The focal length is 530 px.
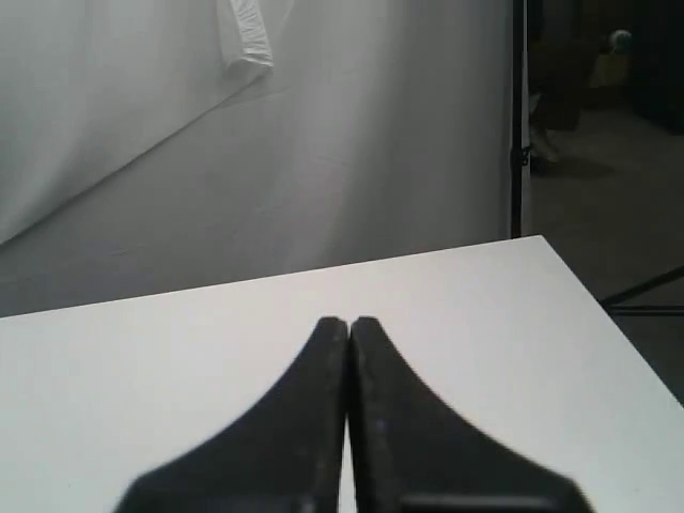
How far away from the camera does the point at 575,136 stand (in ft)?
9.005

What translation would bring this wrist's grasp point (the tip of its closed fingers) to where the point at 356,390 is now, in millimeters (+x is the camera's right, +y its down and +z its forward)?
(1, -6, -27)

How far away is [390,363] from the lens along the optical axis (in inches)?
3.64

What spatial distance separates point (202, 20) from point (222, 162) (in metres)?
0.273

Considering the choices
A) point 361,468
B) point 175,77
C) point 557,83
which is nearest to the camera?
point 361,468

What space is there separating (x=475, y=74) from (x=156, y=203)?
0.715m

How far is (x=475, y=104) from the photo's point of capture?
1.110 metres

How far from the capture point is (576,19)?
282.5 centimetres

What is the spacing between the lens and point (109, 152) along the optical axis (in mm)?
1043

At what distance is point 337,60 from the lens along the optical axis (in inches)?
40.72

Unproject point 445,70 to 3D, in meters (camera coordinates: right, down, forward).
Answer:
(0.209, -0.333, 1.068)

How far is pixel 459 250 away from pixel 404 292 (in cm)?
11.6

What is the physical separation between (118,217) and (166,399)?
26.21 inches

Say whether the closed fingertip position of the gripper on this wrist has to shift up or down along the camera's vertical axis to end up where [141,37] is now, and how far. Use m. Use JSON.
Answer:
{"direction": "up", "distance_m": 0.390}

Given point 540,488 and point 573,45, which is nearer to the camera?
point 540,488

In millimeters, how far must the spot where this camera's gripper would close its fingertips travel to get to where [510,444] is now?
388

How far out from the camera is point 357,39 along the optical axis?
102.2 cm

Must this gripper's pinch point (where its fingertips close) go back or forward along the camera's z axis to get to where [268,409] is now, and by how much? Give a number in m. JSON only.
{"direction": "back", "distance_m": 0.044}

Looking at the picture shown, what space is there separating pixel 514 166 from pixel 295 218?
1.598 feet

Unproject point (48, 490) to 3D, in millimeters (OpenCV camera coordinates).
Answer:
(-261, 228, 474)

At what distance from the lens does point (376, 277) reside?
2.264ft

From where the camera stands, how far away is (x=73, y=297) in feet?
3.851

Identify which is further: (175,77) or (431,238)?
(431,238)

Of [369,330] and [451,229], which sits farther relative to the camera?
[451,229]

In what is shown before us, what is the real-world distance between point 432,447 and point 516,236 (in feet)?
3.912

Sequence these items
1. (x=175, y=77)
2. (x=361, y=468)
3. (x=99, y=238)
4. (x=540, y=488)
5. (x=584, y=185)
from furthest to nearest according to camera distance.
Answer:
1. (x=584, y=185)
2. (x=99, y=238)
3. (x=175, y=77)
4. (x=361, y=468)
5. (x=540, y=488)

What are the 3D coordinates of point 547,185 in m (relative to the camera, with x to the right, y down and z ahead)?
(0.905, -0.217, 2.324)
